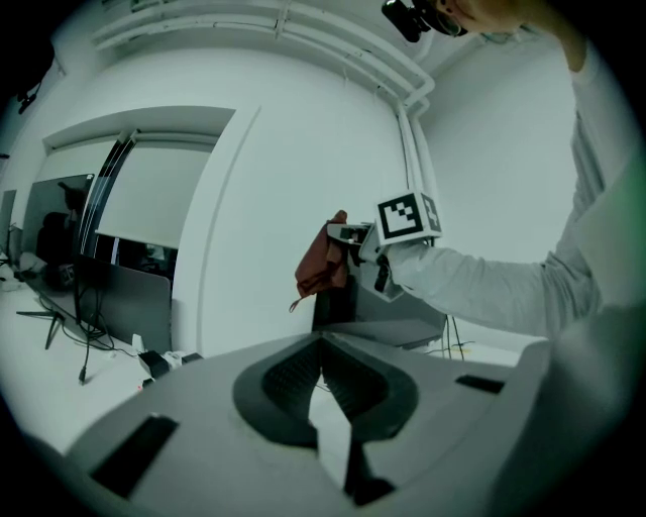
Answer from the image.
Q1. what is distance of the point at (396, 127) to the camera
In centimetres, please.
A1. Roughly 98.4 centimetres

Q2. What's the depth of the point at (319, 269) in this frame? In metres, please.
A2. Roughly 0.313 metres

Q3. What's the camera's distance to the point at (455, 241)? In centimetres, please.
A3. Roughly 83.4 centimetres

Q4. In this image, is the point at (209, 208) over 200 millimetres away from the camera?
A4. Yes

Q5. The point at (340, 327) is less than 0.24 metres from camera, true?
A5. No

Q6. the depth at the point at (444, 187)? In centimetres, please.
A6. Roughly 95.1 centimetres

